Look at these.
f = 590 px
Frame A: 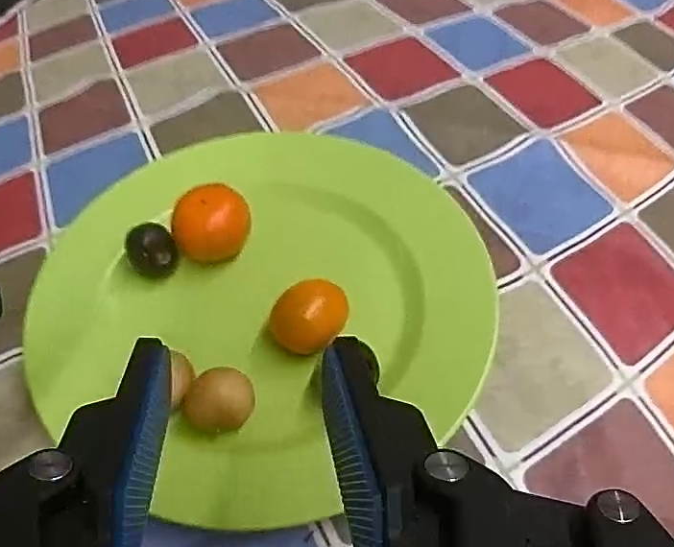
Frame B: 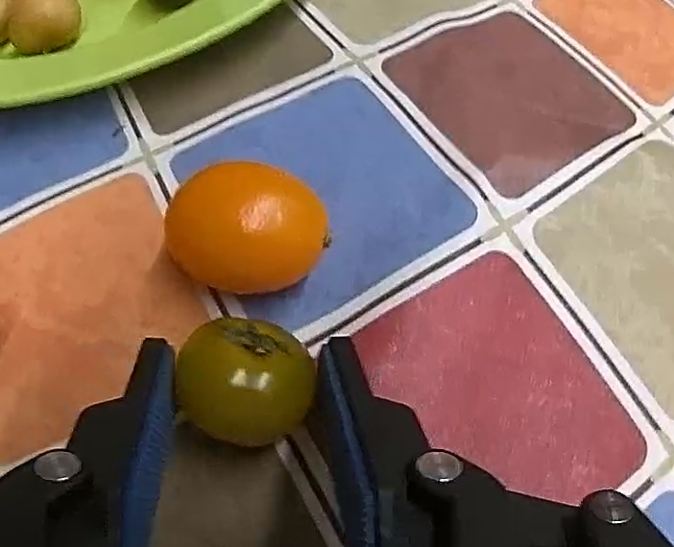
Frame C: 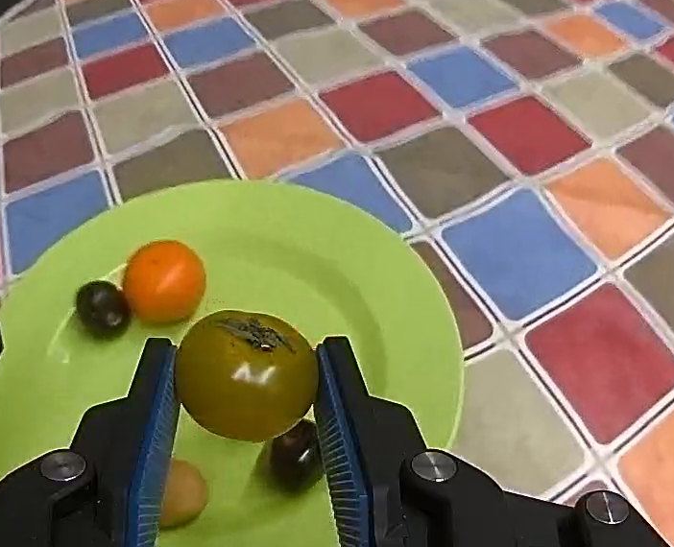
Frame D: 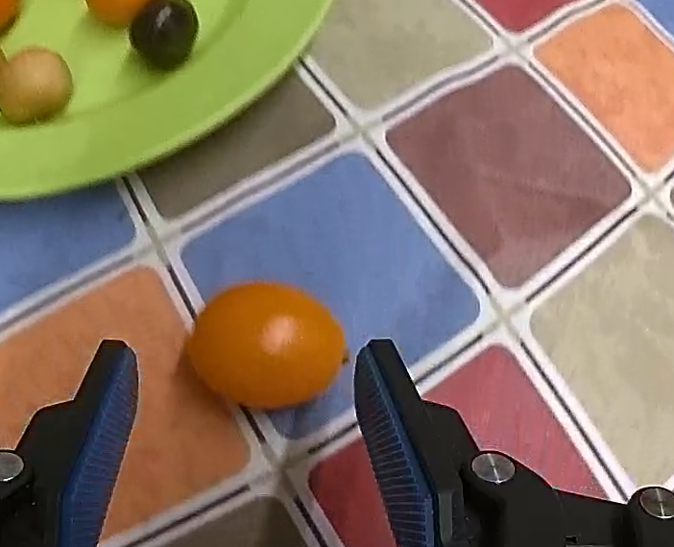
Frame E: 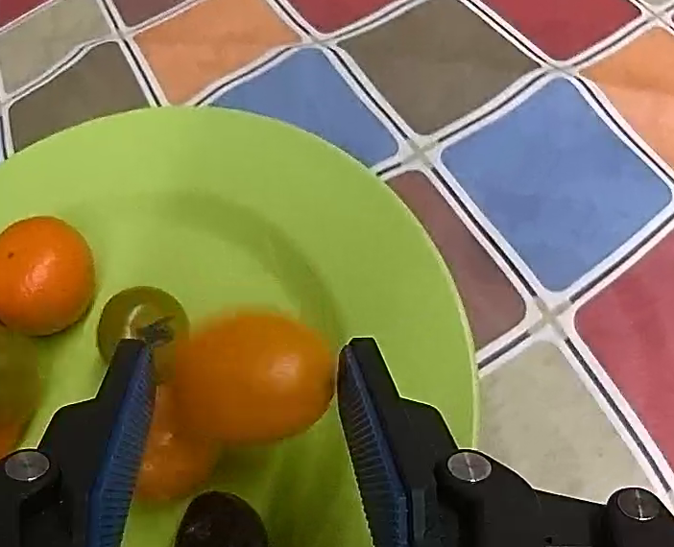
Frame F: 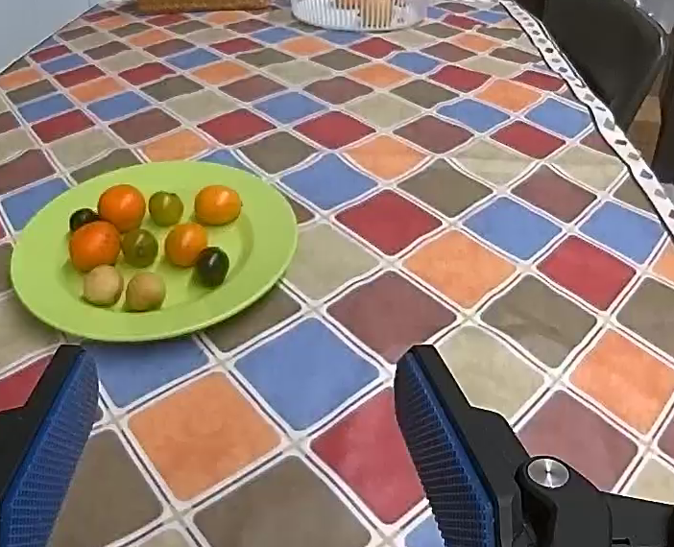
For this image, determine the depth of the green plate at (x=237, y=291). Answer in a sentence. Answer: The camera is 39 centimetres from the green plate at (x=237, y=291).
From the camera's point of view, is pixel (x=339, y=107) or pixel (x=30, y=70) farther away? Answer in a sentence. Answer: It's pixel (x=30, y=70).
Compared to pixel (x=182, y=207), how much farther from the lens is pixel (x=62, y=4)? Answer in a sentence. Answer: The gap is 126 centimetres.
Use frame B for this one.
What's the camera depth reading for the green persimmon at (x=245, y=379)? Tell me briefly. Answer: Approximately 11 centimetres.
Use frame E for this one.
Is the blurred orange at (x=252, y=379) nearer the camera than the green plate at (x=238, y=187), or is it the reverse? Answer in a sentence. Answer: The blurred orange is in front.
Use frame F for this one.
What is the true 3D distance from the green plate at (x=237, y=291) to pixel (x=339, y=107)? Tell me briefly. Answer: 34 centimetres or so.
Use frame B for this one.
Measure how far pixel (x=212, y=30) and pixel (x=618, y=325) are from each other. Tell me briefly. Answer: Roughly 14 centimetres in a straight line.
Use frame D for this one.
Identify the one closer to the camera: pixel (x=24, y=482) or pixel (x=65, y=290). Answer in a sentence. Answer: That's pixel (x=24, y=482).
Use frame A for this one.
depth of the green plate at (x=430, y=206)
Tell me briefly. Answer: 30 centimetres, roughly.
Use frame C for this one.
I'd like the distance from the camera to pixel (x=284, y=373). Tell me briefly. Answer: 11 centimetres.
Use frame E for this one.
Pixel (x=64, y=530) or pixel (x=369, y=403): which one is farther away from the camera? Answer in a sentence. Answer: Pixel (x=369, y=403) is further.
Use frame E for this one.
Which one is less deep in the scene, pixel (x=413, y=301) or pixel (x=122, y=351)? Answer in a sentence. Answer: Pixel (x=122, y=351) is closer.
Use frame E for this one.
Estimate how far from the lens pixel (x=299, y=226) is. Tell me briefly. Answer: Roughly 19 centimetres.
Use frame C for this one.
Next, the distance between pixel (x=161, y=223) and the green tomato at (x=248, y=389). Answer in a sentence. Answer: I get 21 centimetres.
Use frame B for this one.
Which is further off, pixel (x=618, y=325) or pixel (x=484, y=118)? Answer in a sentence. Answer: I think pixel (x=484, y=118).
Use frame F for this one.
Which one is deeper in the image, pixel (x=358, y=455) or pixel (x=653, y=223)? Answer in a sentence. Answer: The more distant is pixel (x=653, y=223).
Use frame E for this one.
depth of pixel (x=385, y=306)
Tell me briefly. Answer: 17 centimetres from the camera.
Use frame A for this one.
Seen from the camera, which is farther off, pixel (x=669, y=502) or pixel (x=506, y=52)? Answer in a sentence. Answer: Pixel (x=506, y=52) sits farther back.
